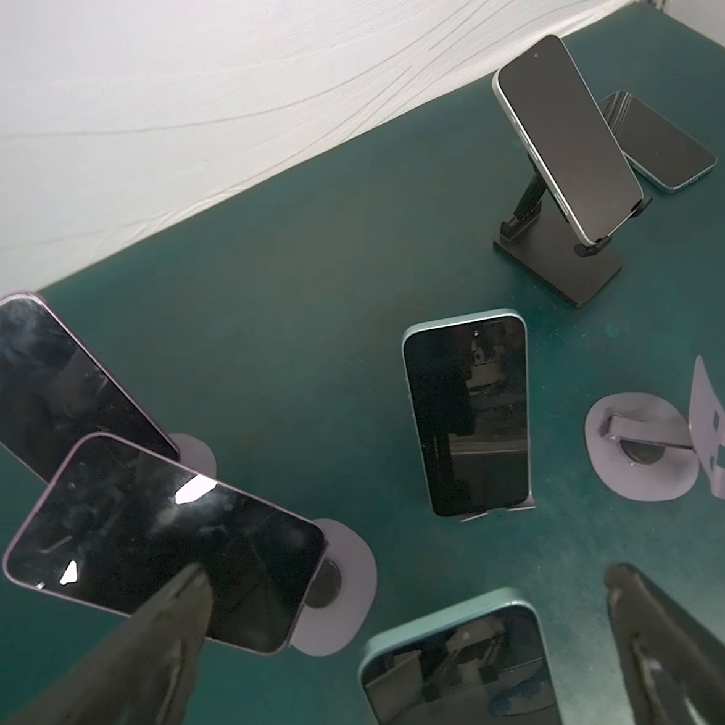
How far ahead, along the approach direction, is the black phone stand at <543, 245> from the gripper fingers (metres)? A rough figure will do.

0.36m from the fingertips.

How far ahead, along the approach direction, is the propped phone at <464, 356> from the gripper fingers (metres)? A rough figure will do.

0.15m from the fingertips.

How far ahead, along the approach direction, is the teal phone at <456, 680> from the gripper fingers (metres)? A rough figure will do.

0.03m from the fingertips.

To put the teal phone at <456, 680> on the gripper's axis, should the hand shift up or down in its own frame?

Move the gripper down.

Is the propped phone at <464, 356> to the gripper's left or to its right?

Right.

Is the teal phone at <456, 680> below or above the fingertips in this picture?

In the picture, the teal phone at <456, 680> is below the fingertips.

